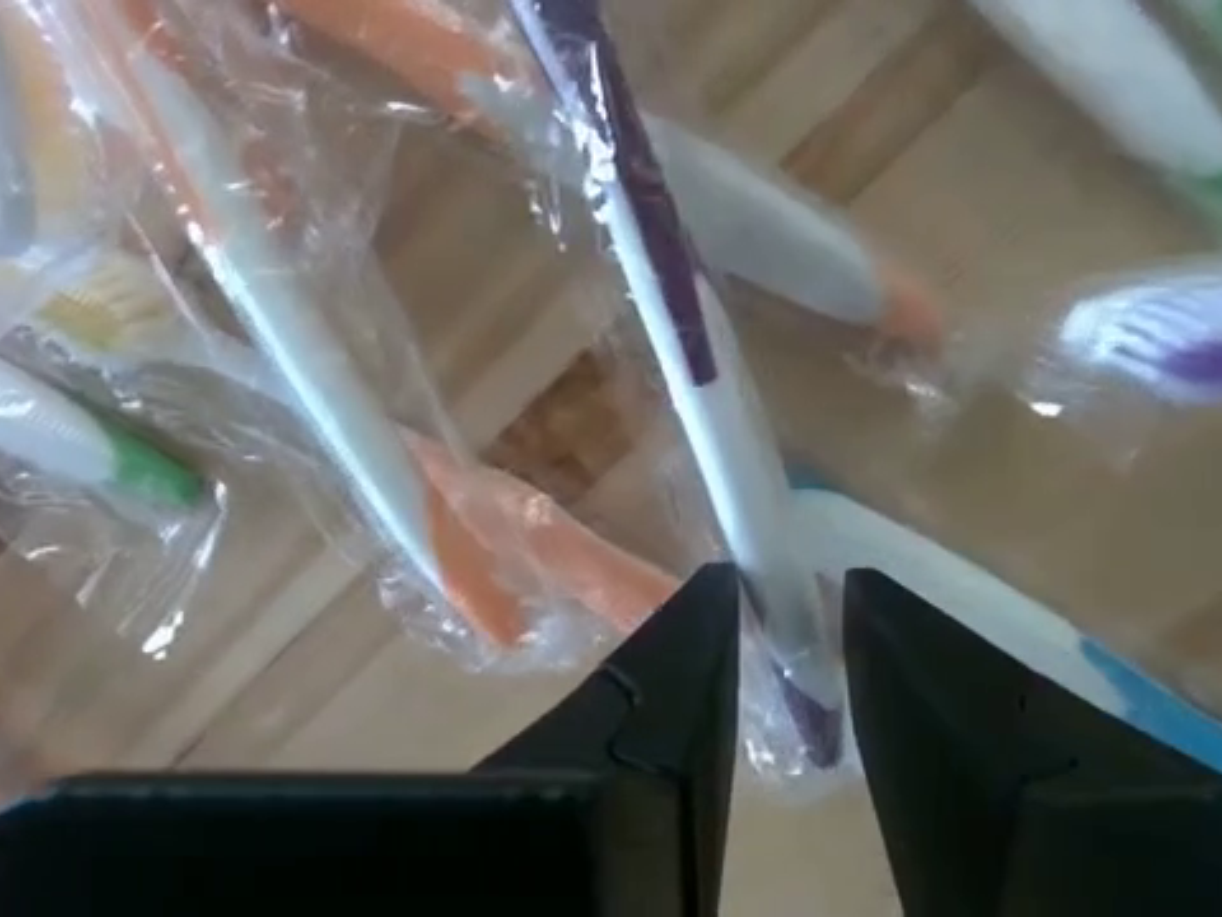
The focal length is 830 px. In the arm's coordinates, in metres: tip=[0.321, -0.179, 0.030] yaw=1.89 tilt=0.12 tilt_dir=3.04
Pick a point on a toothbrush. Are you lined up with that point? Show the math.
Toothbrush: pixel (780, 243)
Going straight down, the gripper lands at: (773, 575)
Gap right in the picture: about 0.001 m
Gap up in the picture: about 0.047 m
Picture right, in the arm's axes = (cos(yaw), sin(yaw)) = (cos(1.89), sin(1.89)) = (-0.314, 0.949)
Picture up, in the arm's axes = (-sin(yaw), cos(yaw)) = (-0.949, -0.314)
Move = gap right * picture right + gap up * picture up = 0.001 * (-0.314, 0.949) + 0.047 * (-0.949, -0.314) = (-0.045, -0.014) m
Goal = tip + move = (0.321, -0.179) + (-0.045, -0.014) = (0.276, -0.193) m
Distance to move = sqrt((-0.045)^2 + (-0.014)^2) = 0.047 m
Lined up (within 0.02 m)? 0.047 >= 0.02, so no
